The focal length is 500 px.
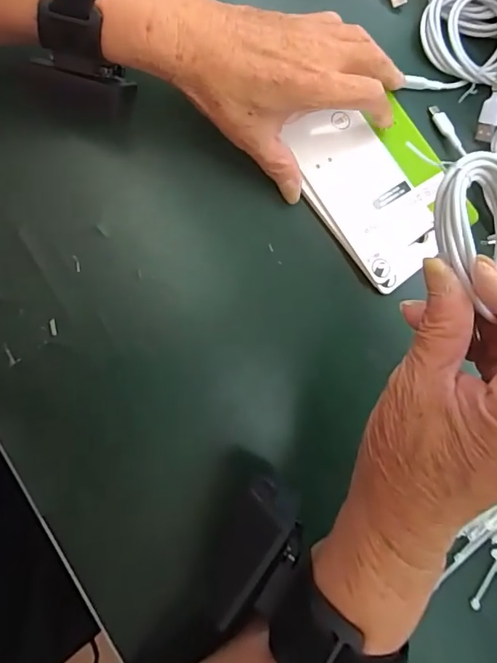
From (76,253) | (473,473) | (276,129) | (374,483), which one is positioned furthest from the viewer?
(76,253)

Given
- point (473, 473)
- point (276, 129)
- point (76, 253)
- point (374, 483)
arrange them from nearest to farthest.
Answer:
1. point (473, 473)
2. point (374, 483)
3. point (276, 129)
4. point (76, 253)

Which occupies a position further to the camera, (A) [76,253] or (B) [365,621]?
(A) [76,253]

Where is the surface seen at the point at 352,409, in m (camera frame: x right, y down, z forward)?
(0.070, 0.045, 0.355)

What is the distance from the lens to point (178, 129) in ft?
1.157

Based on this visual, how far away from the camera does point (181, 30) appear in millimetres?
260

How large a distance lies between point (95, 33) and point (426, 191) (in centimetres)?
25.1

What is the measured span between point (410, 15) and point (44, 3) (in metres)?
0.287

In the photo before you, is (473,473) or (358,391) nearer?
(473,473)

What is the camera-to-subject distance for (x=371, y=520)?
0.254 meters

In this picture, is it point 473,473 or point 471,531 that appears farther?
point 471,531

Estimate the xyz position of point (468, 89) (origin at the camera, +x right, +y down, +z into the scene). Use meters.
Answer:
(0.177, -0.194, 0.363)

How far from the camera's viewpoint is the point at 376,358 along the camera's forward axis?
1.178 feet

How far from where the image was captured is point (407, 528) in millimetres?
243

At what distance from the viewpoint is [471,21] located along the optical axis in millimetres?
360

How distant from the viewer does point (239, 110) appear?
0.292 metres

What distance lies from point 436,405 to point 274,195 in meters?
0.190

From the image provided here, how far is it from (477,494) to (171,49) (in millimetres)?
267

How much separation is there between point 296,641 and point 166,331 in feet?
0.580

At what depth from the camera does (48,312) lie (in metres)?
0.338

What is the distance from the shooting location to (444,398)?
0.231 m

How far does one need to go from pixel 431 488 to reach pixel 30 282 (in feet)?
0.858

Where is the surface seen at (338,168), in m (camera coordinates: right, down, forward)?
(0.067, -0.123, 0.353)
